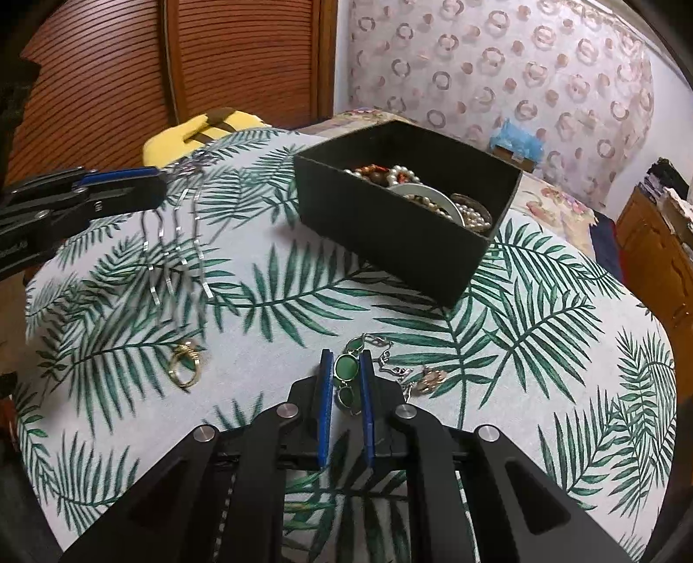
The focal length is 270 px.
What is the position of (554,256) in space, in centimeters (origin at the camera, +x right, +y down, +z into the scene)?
(18.8, -2.5, 19.0)

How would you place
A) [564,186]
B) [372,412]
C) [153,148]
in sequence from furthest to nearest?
[564,186] > [153,148] > [372,412]

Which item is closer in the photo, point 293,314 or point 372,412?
point 372,412

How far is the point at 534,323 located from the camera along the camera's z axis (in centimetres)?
14.7

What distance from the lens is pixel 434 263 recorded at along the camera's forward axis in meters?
0.14

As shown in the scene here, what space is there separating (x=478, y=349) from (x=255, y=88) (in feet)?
3.69

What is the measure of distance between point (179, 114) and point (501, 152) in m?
1.76

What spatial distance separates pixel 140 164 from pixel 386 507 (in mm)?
974

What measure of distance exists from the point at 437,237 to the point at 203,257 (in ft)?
0.52

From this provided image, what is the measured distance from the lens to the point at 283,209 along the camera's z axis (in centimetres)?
21.3

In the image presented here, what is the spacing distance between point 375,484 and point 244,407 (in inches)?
2.80

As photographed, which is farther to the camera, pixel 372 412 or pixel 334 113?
pixel 334 113

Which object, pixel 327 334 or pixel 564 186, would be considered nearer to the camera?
pixel 327 334

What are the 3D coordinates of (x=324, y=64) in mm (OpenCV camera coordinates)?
(-108, -1099, 1027)

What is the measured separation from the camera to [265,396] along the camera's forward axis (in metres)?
0.12

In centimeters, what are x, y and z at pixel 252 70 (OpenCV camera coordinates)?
(-35.1, -80.5, 74.2)

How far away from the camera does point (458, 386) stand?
0.12 meters

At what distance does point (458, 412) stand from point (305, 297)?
10.6 cm

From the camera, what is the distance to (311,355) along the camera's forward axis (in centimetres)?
13.3

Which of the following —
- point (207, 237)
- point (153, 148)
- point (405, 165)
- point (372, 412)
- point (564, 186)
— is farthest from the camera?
point (564, 186)

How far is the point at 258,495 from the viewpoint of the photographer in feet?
0.14

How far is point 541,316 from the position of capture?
15.1 cm

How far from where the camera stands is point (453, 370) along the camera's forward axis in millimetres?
128
